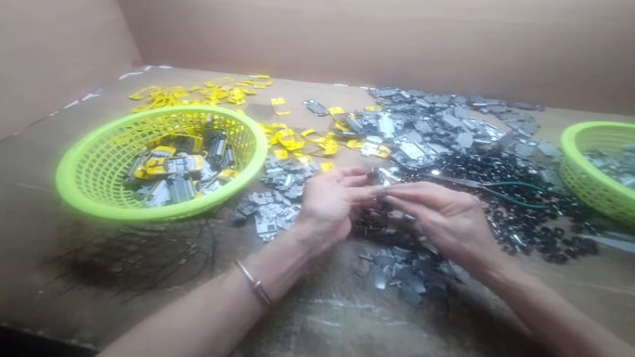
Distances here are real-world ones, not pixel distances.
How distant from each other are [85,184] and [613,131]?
730 millimetres

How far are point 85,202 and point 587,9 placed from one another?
36.42 inches

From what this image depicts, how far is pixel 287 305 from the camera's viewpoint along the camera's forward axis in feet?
1.035

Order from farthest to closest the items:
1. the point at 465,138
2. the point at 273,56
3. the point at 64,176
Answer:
the point at 273,56 > the point at 465,138 > the point at 64,176

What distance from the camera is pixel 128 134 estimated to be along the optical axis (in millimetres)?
378

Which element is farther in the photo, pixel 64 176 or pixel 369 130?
pixel 369 130

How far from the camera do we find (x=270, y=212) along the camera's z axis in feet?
1.220

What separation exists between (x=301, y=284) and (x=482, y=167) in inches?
12.68

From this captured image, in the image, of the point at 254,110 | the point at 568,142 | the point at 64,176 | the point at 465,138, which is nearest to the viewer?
the point at 64,176

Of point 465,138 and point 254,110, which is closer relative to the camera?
point 465,138

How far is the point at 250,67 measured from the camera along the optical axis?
61.5 centimetres

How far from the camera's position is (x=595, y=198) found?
0.399m

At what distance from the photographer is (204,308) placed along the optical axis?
0.833 ft

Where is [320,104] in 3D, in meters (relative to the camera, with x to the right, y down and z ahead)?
(0.007, -0.193, 0.552)

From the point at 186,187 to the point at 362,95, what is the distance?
0.421 m

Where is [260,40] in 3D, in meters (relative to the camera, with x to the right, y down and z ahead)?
(-0.124, -0.395, 0.560)

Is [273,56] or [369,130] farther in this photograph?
[273,56]

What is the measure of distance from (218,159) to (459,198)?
0.297 m

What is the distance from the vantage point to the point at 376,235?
14.57 inches

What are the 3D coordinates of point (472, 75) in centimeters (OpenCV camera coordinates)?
(32.8, -28.3, 58.1)

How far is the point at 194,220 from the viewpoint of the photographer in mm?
365

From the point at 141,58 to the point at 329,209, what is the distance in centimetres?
67.8

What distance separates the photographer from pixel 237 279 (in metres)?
0.264
